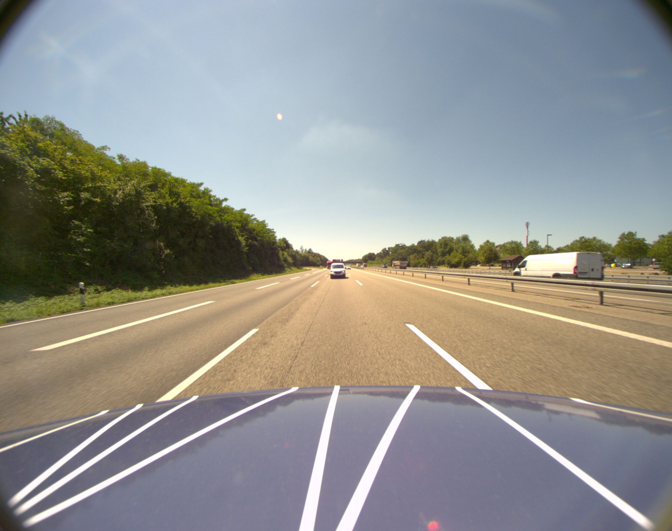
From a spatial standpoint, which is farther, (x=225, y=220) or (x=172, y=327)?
(x=225, y=220)

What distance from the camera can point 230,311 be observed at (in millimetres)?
8954

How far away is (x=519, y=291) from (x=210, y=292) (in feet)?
62.3

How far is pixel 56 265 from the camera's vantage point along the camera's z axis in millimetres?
12588

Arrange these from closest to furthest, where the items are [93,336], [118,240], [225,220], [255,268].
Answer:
[93,336] < [118,240] < [225,220] < [255,268]

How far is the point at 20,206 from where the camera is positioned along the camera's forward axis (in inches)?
442

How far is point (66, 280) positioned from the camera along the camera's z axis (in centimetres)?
1259

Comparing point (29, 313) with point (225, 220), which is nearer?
point (29, 313)

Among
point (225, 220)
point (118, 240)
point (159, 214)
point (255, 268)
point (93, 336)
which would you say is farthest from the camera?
point (255, 268)

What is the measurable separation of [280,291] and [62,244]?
11.9 m

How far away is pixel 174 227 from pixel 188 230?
1476mm

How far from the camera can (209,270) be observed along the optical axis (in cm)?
2616

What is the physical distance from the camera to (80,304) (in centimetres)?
955

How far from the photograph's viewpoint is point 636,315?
22.2ft

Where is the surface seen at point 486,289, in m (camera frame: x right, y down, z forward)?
(8.71, 1.26, 13.79)

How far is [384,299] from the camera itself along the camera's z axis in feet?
36.2

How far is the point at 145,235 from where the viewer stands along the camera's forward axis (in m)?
17.8

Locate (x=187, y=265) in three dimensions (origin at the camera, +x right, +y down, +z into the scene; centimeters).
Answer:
(-1423, -20, 2238)

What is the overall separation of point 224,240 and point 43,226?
59.0ft

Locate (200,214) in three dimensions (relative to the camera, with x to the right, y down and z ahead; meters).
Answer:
(-13.66, -5.41, 23.63)

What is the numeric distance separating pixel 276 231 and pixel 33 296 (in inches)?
1895

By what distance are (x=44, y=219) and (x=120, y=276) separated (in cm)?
444

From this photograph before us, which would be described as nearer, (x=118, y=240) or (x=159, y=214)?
(x=118, y=240)
